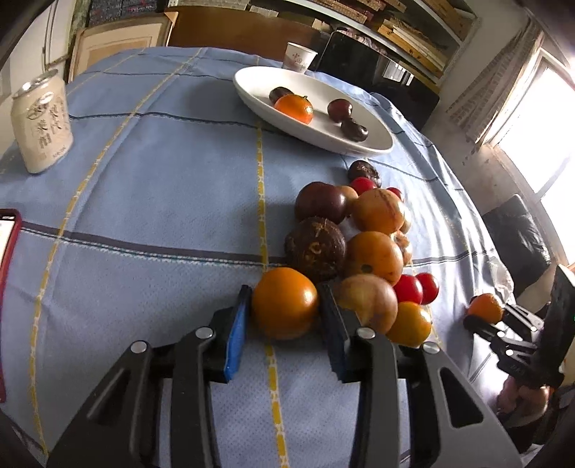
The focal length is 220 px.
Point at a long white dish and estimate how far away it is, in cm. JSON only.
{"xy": [374, 142], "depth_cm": 29.9}
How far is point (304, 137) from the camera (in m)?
0.217
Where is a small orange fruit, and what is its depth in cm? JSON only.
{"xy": [285, 302], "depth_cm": 10.0}
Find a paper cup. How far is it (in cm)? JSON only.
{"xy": [300, 57], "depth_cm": 36.8}
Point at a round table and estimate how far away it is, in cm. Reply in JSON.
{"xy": [161, 187], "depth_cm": 14.9}
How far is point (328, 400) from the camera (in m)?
0.104
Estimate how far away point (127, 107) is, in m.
0.185
